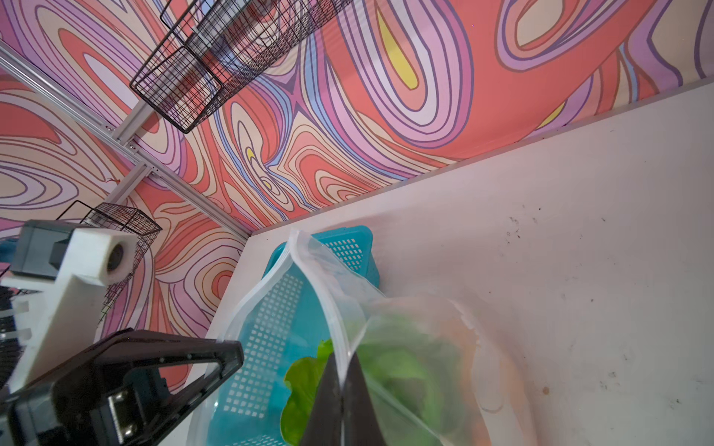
(1) Note to self: check how much farther the point at column 126, row 309 is from the camera than the point at column 601, row 80.
Solution: 24.2 centimeters
(2) The point at column 589, row 28 — depth?
Solution: 36.9 centimeters
(3) What's farther from the viewpoint: the point at column 637, row 57 or the point at column 325, row 191?
Solution: The point at column 325, row 191
